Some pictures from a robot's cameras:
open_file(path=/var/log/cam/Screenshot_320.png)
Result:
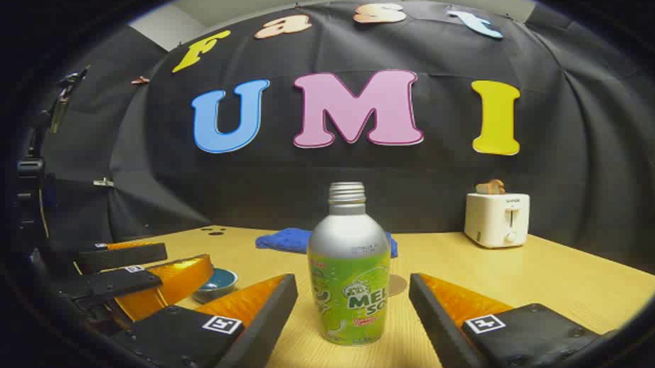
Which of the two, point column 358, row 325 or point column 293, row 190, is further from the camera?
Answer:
Point column 293, row 190.
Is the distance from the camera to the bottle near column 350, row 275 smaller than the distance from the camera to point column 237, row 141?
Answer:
Yes.
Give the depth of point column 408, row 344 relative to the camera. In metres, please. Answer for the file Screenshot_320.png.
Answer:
About 0.169 m.
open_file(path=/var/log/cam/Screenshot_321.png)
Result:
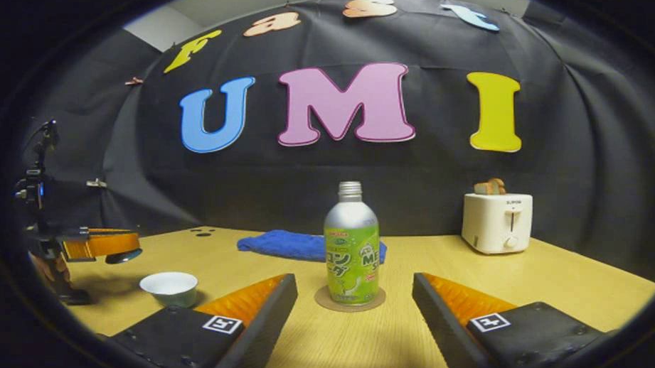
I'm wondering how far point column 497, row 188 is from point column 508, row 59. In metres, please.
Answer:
About 0.551 m.
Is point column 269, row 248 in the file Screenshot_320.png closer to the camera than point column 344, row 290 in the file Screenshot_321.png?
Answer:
No.
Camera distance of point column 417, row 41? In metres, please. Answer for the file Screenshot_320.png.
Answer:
About 0.602 m.
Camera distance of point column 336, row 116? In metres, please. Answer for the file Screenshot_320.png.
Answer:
About 0.667 m.
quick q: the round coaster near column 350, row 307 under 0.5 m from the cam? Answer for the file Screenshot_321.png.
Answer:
Yes.
